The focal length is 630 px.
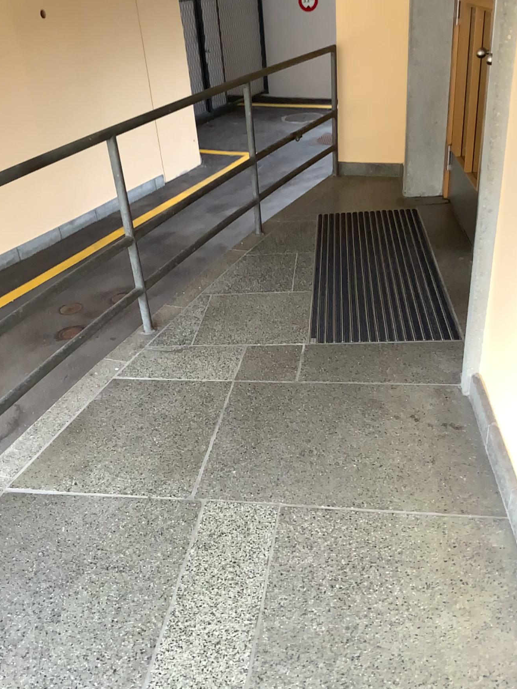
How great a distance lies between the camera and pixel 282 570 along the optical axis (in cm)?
172

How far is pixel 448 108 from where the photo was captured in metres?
3.85

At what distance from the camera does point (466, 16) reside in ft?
11.6

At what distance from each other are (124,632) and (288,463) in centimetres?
75

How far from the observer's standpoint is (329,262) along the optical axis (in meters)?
3.53

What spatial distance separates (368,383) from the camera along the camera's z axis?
247cm

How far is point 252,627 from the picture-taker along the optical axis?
1.57 m

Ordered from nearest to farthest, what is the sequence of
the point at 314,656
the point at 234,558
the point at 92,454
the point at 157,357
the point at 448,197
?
the point at 314,656
the point at 234,558
the point at 92,454
the point at 157,357
the point at 448,197

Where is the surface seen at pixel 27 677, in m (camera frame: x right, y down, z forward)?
(-0.56, 0.80, 1.51)

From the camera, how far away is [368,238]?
3.80 meters

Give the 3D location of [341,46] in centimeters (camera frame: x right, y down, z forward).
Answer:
(61, -221, 464)

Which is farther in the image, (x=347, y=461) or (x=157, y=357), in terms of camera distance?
(x=157, y=357)

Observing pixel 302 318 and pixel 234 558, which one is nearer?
pixel 234 558

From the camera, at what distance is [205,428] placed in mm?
2322

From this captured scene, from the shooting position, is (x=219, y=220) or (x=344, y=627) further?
(x=219, y=220)

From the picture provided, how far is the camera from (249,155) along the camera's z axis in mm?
3776

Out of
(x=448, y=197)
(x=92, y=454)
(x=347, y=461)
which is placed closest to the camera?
(x=347, y=461)

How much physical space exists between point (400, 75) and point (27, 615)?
13.7ft

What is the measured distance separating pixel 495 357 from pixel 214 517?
107 centimetres

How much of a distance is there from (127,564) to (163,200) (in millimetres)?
1843

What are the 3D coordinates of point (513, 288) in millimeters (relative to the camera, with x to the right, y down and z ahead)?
(809, -176, 1990)

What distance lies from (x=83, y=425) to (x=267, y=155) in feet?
7.74

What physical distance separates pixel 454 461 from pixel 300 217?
2566 millimetres
